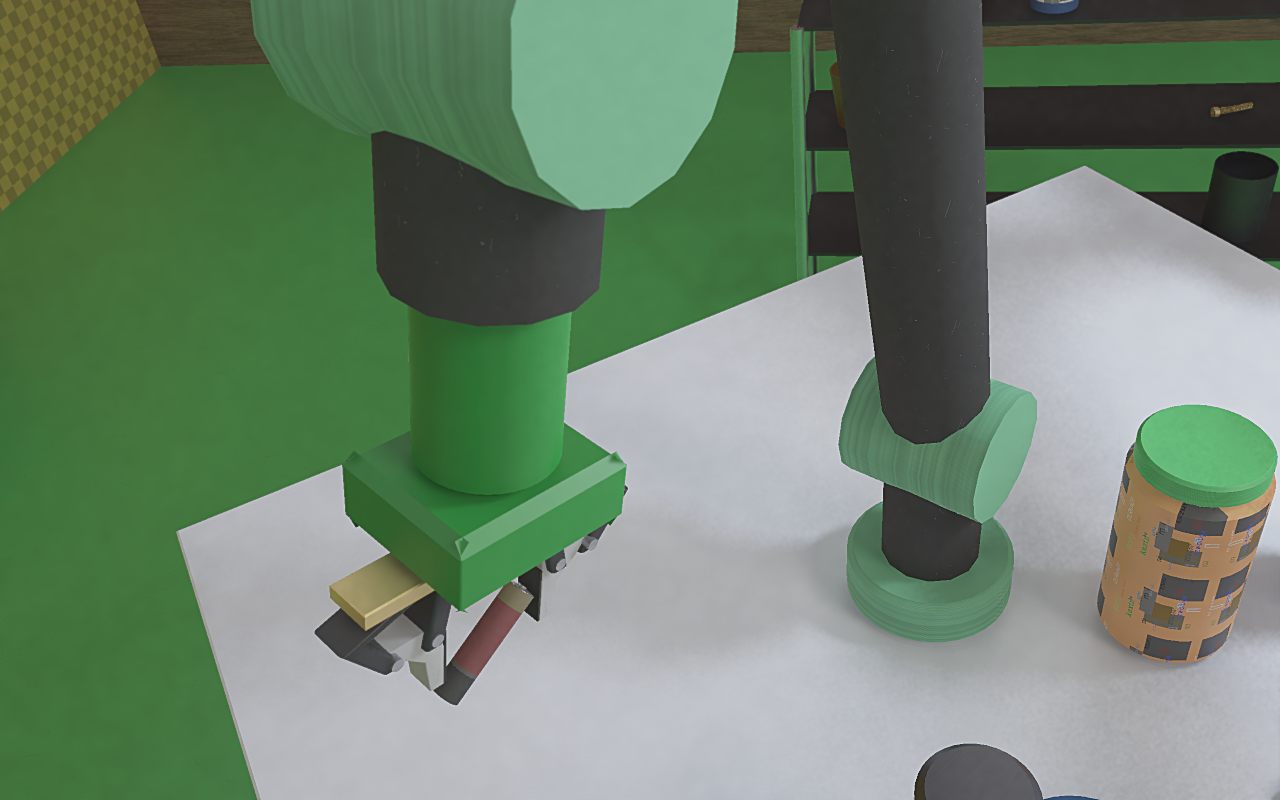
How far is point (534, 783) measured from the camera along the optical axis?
68.7cm

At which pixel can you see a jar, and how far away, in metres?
(1186, 531), 0.631 metres

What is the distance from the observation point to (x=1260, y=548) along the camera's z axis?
761mm

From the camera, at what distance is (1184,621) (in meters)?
0.672

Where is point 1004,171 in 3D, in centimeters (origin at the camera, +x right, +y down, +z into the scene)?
(88.8, -55.6, 292.5)

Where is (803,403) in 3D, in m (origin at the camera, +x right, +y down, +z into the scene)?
(0.125, 0.003, 0.916)

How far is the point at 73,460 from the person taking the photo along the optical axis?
245.1 centimetres

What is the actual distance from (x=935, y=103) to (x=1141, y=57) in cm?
320.0

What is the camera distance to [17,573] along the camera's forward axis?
221.3 cm

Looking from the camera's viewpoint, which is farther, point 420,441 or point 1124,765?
point 1124,765

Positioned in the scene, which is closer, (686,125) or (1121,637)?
(686,125)

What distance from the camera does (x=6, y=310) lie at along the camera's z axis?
2928 mm

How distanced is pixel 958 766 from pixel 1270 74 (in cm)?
320.9

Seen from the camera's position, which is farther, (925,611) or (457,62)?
(925,611)

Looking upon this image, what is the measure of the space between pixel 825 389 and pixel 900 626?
0.247 meters

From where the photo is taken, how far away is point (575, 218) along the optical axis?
0.290 meters

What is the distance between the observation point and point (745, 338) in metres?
0.987

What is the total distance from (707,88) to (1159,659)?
0.549m
